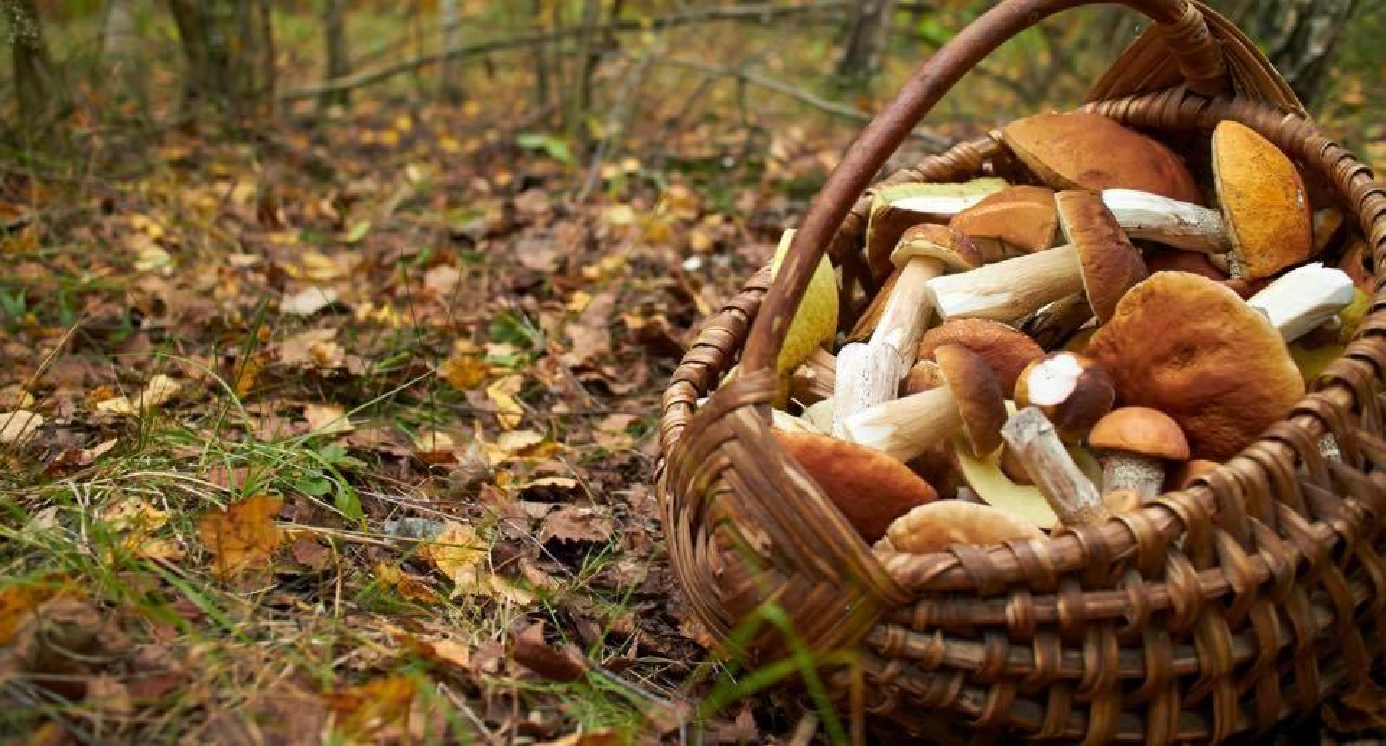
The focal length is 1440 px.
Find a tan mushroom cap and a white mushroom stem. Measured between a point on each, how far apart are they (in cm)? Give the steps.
Tan mushroom cap: pixel (1200, 361), depth ≈ 69.4 cm
White mushroom stem: pixel (1009, 286), depth ≈ 79.7 cm
Difference across the image ≈ 8.1 cm
Depth difference = 79.7 − 69.4 = 10.3 cm
Total distance = √(difference across the image² + depth difference²) = √(8.1² + 10.3²) = 13.1 cm
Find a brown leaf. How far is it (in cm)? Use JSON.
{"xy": [241, 536], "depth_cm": 73.1}
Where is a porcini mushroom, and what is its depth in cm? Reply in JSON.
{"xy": [1050, 270], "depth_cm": 79.9}
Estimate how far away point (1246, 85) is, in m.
0.845
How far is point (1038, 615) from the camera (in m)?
0.621
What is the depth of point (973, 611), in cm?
62.6
